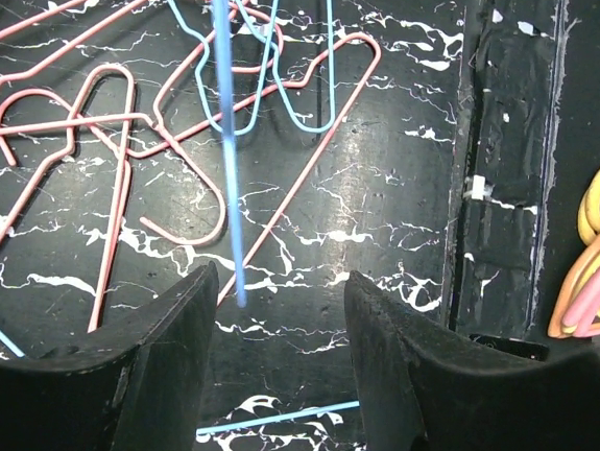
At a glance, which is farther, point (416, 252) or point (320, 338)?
point (416, 252)

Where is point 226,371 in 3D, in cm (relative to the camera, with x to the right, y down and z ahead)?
(-5.4, 10.8, 30.0)

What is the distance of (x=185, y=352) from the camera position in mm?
104

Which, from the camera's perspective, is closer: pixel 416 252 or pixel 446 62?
pixel 416 252

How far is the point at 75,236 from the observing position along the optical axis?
0.971 ft

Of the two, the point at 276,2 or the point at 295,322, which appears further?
the point at 276,2

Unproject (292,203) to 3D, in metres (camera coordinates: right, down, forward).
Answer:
(-0.006, -0.018, 0.324)

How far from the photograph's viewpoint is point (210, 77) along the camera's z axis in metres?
0.327

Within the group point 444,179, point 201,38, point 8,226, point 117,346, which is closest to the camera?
point 117,346

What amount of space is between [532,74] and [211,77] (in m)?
0.286

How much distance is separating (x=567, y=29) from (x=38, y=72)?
0.456m

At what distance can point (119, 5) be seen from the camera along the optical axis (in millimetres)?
323

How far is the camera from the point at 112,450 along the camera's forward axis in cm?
6.4

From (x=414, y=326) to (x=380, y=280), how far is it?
0.237m

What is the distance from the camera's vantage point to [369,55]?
13.78 inches

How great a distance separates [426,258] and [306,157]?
0.417 feet

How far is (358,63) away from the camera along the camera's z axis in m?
0.348

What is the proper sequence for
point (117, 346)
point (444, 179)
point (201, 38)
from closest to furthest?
1. point (117, 346)
2. point (201, 38)
3. point (444, 179)

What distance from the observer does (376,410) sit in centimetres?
10.1

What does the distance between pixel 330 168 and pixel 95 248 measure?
0.190 meters

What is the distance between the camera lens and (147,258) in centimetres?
30.2

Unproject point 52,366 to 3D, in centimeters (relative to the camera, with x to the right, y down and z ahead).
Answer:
(-3.8, 2.2, 6.1)

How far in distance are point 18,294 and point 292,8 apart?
12.24 inches
